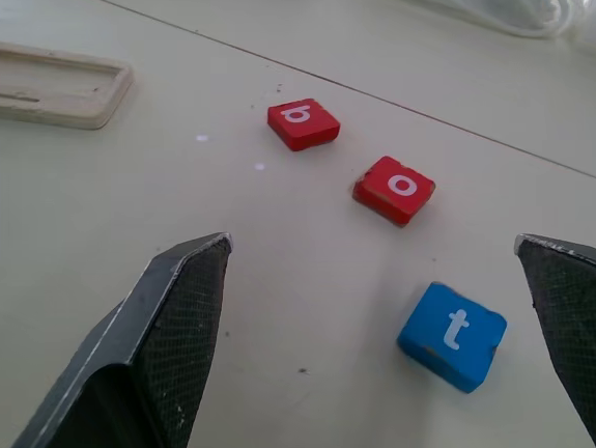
Need the closer of the spot at pixel [174, 42] and the spot at pixel [126, 80] to the camera.
=> spot at pixel [126, 80]
Need the closer of the spot at pixel [332, 227] and the spot at pixel [55, 84] to the camera.
=> spot at pixel [332, 227]
Need the closer of the spot at pixel [318, 199] and the spot at pixel [135, 300] to the camera.
=> spot at pixel [135, 300]
How far away from the viewer does the spot at pixel [239, 147] sit? In cm, please. Just the number.
=> 21
Quick check: how far is the spot at pixel [332, 227] from the spot at pixel [174, 42]? In cm, please. Just the number.
=> 18
Between the spot at pixel [135, 300] and the spot at pixel [239, 147], what's the distance? In cm, please. Just the number.
=> 15
